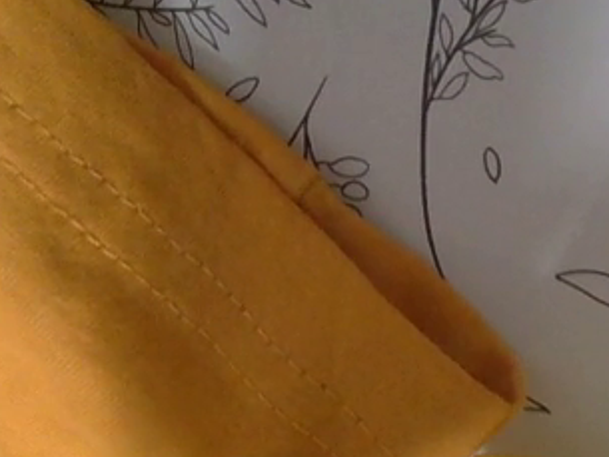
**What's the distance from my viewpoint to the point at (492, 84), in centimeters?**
8.7 cm

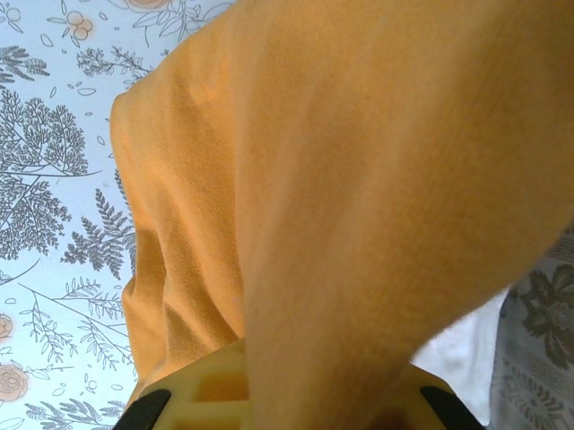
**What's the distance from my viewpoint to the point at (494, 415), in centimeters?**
25.7 cm

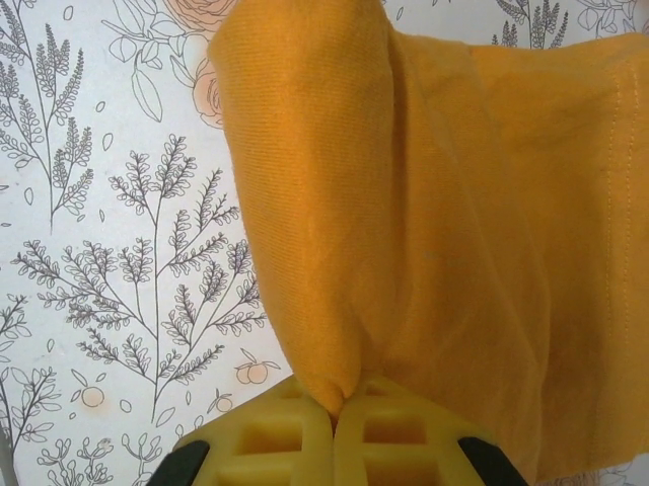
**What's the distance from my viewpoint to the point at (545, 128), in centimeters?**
14.7 cm

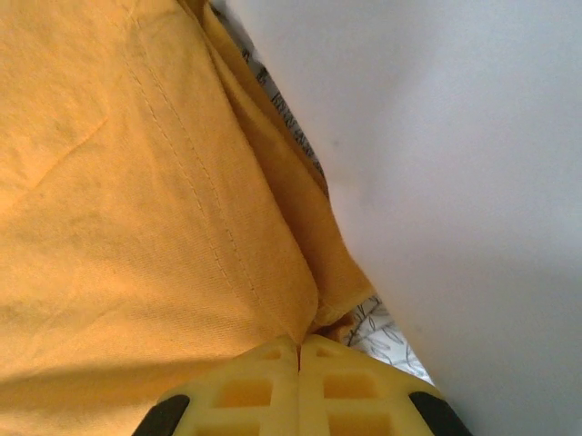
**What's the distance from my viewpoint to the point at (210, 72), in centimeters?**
9.9 cm

